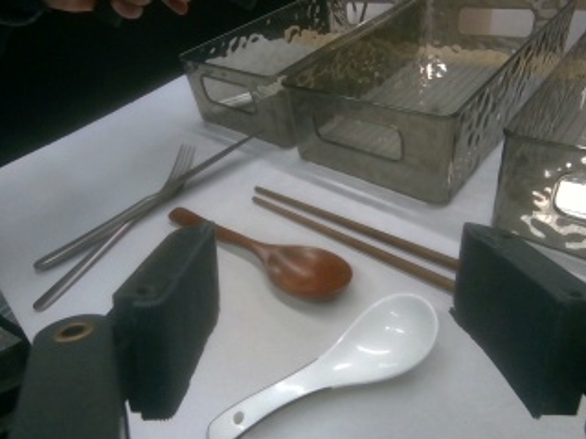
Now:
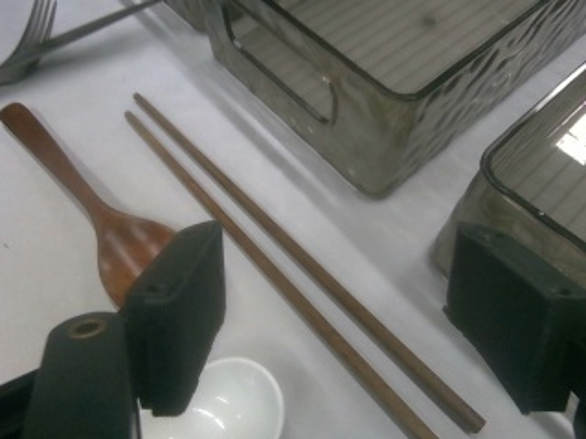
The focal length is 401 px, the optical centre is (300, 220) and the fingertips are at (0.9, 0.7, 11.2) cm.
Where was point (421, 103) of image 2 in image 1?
[457, 120]
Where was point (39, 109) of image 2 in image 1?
[194, 208]
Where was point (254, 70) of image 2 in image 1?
[337, 150]
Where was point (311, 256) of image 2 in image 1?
[412, 245]
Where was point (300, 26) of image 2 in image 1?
[373, 105]
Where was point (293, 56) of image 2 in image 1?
[367, 127]
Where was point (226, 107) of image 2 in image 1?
[319, 182]
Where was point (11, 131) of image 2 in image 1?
[180, 223]
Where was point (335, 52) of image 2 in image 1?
[399, 108]
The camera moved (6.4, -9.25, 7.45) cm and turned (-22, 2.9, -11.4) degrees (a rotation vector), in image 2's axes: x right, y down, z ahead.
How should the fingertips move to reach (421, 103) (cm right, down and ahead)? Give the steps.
Same point in image 1: (457, 120)
Lens distortion: small
Without the rotation = (457, 120) rotated by (22, -2.9, 11.4) degrees = (495, -25)
Disparity in y = -25 - 103 = -128 px
Pixels from centre = -25 - 220 = -245 px
Depth = (focal length * move down - pixels from centre * move ahead) / disparity = (401 * (-9.25) - (-245) * 7.45) / (-128) = (-3709.25 - (-1825.25)) / (-128) = -1884 / (-128) = 14.7 cm
Right of the camera = (x - centre x) * depth / focal length = (421 - 300) * 14.7 / 401 = 4.4 cm
Down from the camera = (y - centre y) * depth / focal length = (103 - 220) * 14.7 / 401 = -4.3 cm
Offset = (right, down, depth) - fingertips = (4.4, -4.3, 14.7) - (0.9, 0.7, 11.2) = (3.5, -5.0, 3.5) cm
If I closed now, would that point be between the fingertips? no
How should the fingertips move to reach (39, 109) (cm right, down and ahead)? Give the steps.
Same point in image 1: (194, 208)
Lens distortion: small
Without the rotation = (194, 208) rotated by (22, -2.9, 11.4) degrees = (181, 17)
Disparity in x = 181 - 39 = 142 px
Pixels from centre = 181 - 300 = -119 px
Depth = (focal length * move right - pixels from centre * move ahead) / disparity = (401 * 6.4 - (-119) * 7.45) / 142 = (2566.4 - (-886.55)) / 142 = 3452.95 / 142 = 24.3 cm
Right of the camera ≈ -16.0 cm
Down from the camera ≈ -6.9 cm
Offset = (right, down, depth) - fingertips = (-16.0, -6.9, 24.3) - (0.9, 0.7, 11.2) = (-16.9, -7.6, 13.1) cm
If I closed now, would that point be between the fingertips? no
